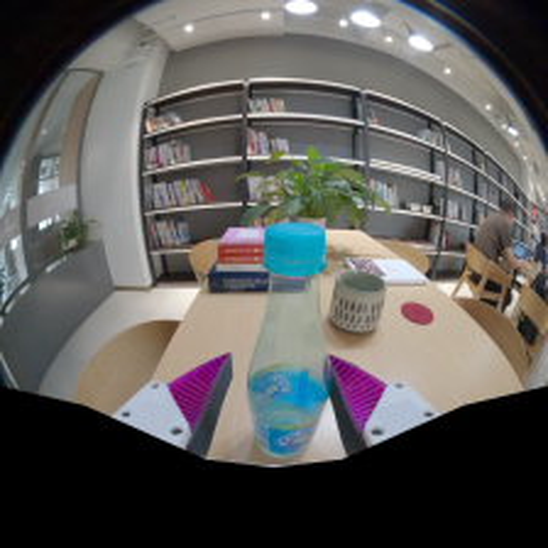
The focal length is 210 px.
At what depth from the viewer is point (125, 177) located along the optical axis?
154.3cm

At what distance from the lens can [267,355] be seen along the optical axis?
0.120 meters

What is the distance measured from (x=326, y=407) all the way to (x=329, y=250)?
635mm

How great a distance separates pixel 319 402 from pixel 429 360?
0.930ft

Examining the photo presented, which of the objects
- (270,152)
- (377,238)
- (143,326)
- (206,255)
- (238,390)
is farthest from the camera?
(377,238)

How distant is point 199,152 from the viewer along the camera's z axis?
1826 mm

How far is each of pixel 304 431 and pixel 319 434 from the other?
0.295ft

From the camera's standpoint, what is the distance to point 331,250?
31.18 inches

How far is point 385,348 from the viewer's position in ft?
1.036

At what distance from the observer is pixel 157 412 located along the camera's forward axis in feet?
0.241

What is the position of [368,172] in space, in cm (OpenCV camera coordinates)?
(82.7, -89.4, 161.4)

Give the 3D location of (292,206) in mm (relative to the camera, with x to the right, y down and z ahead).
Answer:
(50, -190, 590)

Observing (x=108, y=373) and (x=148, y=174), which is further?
(x=148, y=174)

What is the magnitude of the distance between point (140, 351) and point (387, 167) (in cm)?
217.8

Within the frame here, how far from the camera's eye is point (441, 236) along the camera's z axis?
6.015ft

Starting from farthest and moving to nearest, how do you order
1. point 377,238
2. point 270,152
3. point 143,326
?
point 377,238
point 270,152
point 143,326

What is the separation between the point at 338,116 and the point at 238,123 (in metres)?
1.016

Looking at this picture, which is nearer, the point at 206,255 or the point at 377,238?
the point at 206,255

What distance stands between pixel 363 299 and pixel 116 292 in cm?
268.1

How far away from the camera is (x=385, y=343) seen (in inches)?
12.87

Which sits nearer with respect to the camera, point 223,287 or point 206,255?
point 223,287

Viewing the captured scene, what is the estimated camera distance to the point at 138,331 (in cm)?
39.9

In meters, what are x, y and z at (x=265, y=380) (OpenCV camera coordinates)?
(-0.006, 0.066, 0.121)
